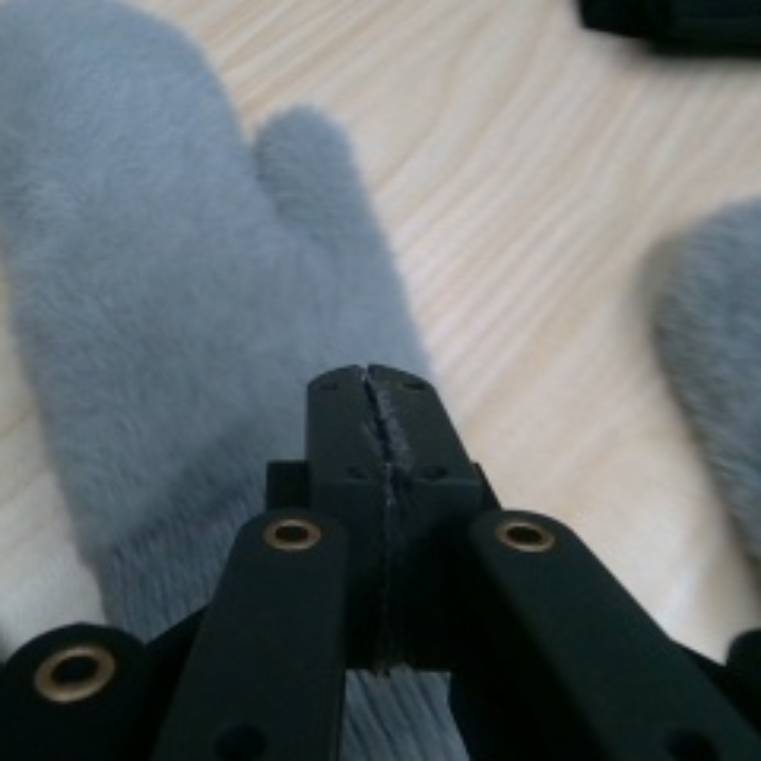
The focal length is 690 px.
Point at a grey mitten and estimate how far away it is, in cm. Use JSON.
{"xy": [204, 277], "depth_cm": 16.9}
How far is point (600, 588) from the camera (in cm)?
6.4
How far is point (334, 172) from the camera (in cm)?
19.1
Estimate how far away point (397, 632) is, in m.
0.08
